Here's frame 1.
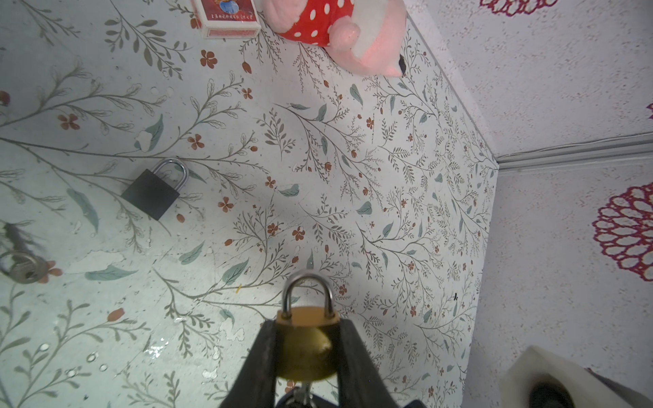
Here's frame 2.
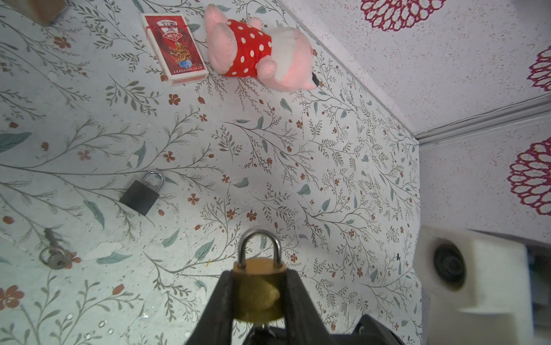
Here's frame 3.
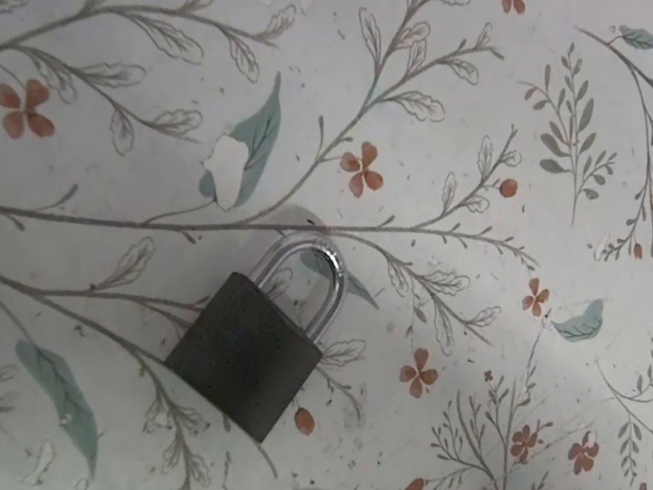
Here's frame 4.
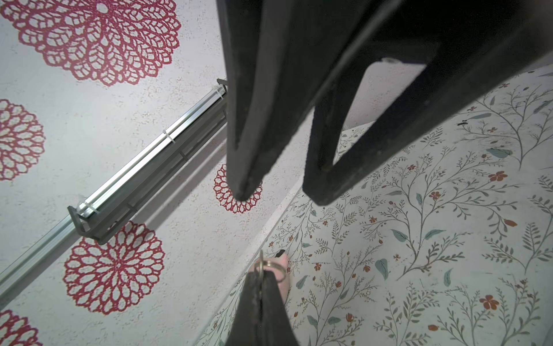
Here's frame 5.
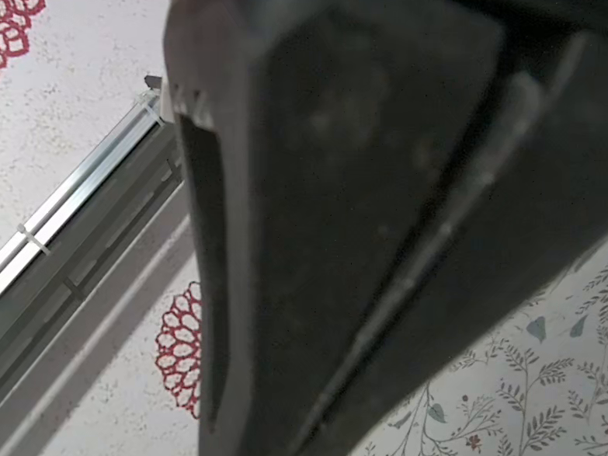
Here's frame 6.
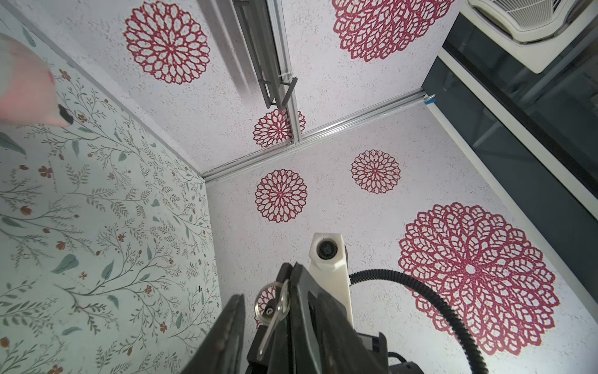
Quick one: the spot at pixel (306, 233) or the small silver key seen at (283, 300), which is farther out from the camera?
The spot at pixel (306, 233).
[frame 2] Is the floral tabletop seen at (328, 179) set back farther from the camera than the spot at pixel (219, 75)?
Yes.
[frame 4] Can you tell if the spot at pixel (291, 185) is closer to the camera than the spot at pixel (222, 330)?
No.
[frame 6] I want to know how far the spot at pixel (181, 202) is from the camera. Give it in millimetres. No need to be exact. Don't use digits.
Six hundred twenty millimetres.
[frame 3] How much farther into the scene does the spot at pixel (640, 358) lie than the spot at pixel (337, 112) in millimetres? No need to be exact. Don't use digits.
Seventy-eight millimetres.
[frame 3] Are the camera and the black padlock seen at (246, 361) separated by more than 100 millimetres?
Yes.
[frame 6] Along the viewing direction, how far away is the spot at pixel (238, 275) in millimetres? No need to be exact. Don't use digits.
Seven hundred thirty millimetres.
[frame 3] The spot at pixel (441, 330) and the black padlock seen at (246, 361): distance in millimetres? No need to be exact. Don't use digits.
Seventy-three millimetres.
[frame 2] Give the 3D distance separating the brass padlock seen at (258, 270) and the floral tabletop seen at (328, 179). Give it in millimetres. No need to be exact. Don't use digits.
Three hundred fifty-two millimetres.
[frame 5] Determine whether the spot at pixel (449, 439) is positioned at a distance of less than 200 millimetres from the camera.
No.
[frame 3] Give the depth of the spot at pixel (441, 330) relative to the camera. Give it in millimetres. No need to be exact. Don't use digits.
One hundred ninety-three millimetres.
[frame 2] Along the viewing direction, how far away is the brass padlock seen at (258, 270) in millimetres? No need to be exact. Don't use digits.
Eighty-seven millimetres.
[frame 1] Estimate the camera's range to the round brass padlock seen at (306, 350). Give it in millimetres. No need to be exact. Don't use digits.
Seventy-four millimetres.
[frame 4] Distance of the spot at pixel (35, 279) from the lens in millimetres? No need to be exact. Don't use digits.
Four hundred twenty-three millimetres.
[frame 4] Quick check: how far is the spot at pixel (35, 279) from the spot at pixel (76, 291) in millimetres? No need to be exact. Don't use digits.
Eighty millimetres.
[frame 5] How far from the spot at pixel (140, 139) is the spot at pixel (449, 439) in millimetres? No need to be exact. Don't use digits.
Four hundred thirty-nine millimetres.
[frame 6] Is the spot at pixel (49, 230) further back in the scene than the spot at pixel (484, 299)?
No.
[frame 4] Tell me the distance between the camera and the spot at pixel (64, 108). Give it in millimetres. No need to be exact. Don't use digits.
Four hundred sixty-three millimetres.
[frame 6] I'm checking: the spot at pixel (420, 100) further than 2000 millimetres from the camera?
No.
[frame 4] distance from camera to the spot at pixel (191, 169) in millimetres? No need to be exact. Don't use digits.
Five hundred eighty-three millimetres.
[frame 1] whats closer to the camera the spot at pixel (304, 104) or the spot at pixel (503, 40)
The spot at pixel (304, 104).
